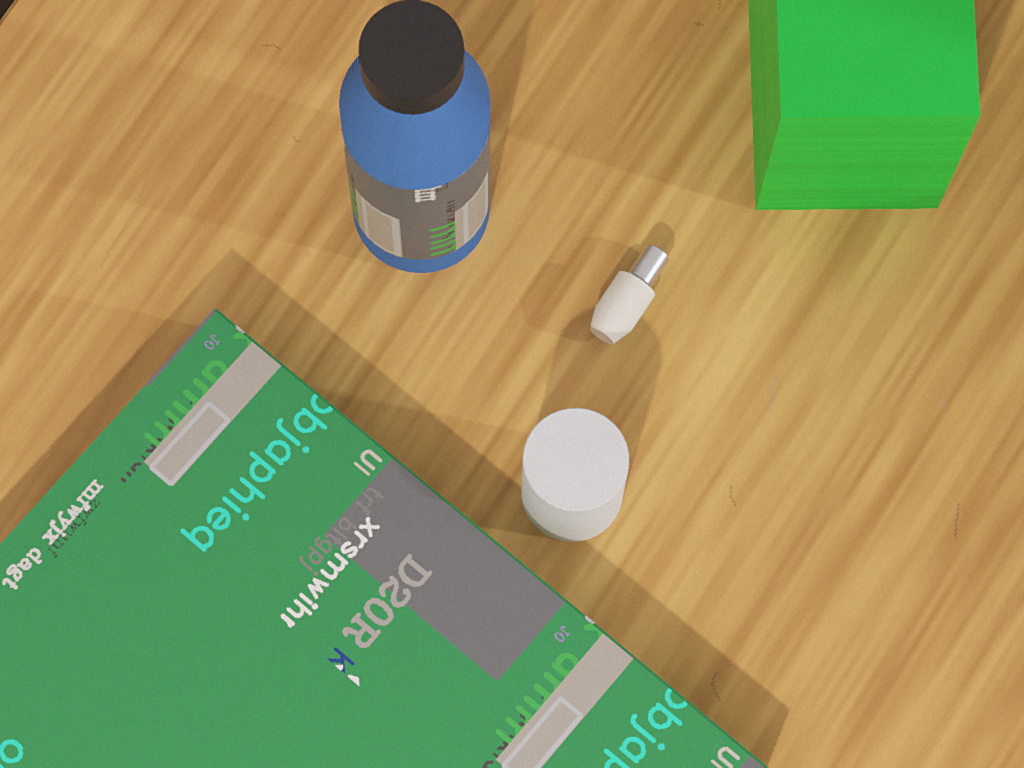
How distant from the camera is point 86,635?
935 mm

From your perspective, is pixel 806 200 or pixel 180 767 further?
pixel 806 200

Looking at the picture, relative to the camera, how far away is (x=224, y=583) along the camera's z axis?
939 millimetres

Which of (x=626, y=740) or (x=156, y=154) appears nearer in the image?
(x=626, y=740)

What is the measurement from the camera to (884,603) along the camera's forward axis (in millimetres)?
967

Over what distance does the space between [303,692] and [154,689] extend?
1.79 inches

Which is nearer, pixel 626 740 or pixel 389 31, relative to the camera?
pixel 389 31

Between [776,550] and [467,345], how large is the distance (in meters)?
0.120

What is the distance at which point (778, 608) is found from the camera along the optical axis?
96.7 centimetres

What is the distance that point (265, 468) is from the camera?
0.949 meters

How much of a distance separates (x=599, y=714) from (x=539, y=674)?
0.022 metres

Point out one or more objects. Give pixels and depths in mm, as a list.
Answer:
- bottle [416, 139]: 885 mm
- cylinder [574, 474]: 931 mm

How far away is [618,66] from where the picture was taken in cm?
101.4

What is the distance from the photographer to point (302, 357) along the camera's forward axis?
3.237 feet

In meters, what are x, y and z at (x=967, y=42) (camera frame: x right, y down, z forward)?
(0.138, -0.103, 0.922)

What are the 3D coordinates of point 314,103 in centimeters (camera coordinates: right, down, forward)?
(-6.5, -9.3, 100.9)

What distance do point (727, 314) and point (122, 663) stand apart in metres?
0.226

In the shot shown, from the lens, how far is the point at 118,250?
3.266ft
